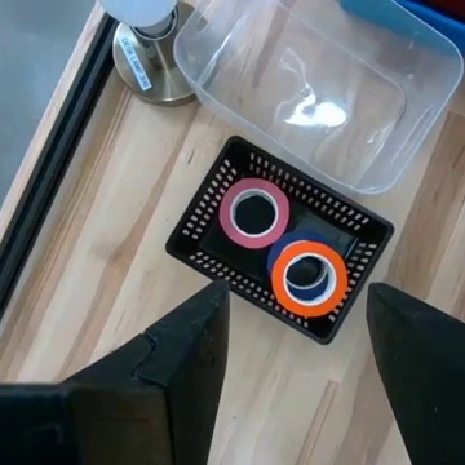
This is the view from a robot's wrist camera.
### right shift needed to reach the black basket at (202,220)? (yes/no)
no

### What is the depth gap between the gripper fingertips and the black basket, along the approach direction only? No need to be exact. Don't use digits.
twenty-five centimetres

